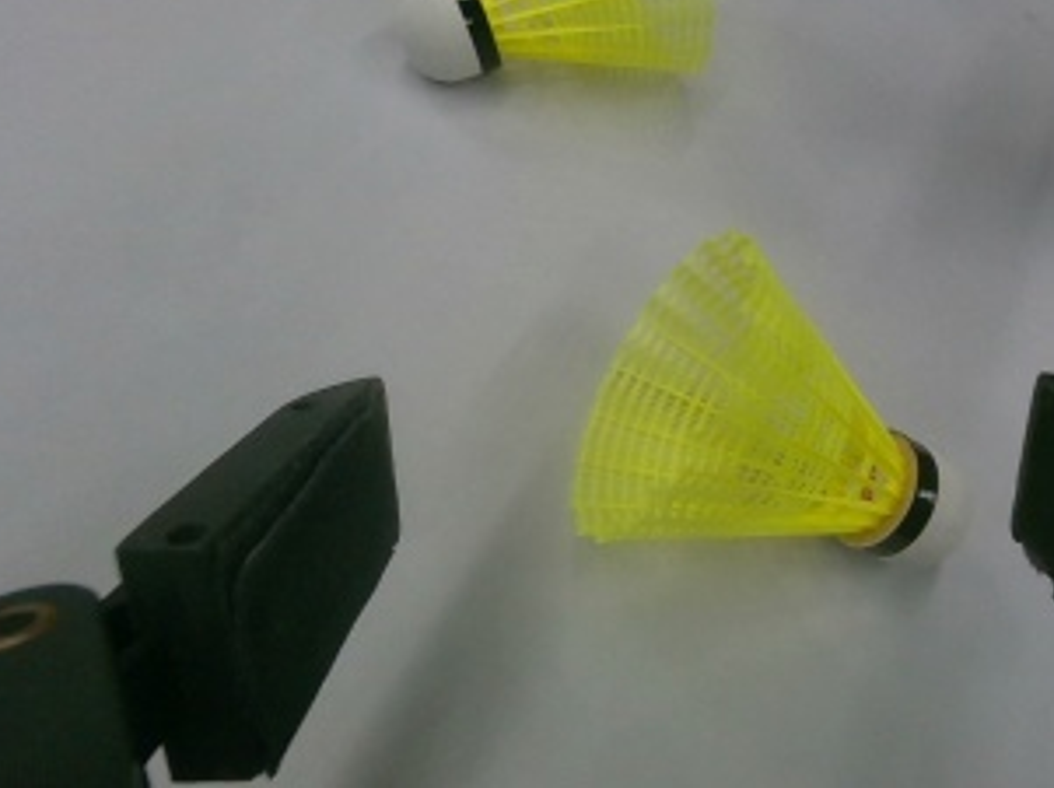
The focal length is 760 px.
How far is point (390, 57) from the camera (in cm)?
21.9
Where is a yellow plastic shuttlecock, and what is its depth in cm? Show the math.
Pixel: (607, 8)
Endpoints: (400, 16), (712, 6)
Size in the image = sqrt((712 - 400)^2 + (16 - 6)^2) = 312 px
Physical size: about 8.4 cm
Distance = focal length * physical size / size in the image = 760 * 8.4 / 312 = 20.5 cm
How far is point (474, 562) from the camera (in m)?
0.15
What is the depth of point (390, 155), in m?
0.20
